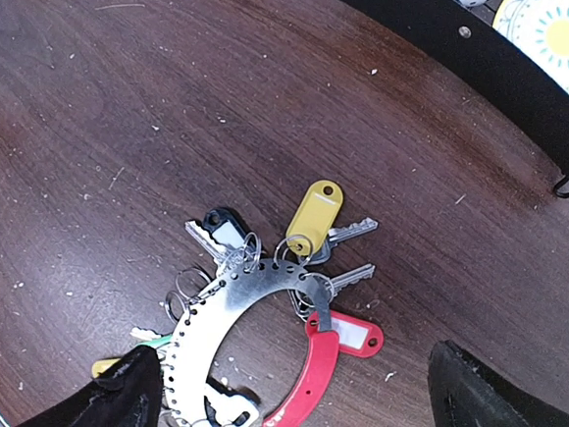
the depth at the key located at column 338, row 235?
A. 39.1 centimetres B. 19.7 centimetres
B
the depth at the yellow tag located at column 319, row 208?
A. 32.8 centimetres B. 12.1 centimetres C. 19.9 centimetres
C
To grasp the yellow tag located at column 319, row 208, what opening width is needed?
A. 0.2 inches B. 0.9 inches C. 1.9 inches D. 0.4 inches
B
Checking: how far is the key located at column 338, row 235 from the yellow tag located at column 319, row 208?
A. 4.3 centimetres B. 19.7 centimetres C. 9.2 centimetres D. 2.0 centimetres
D
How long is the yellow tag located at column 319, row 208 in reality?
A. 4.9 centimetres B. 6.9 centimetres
A
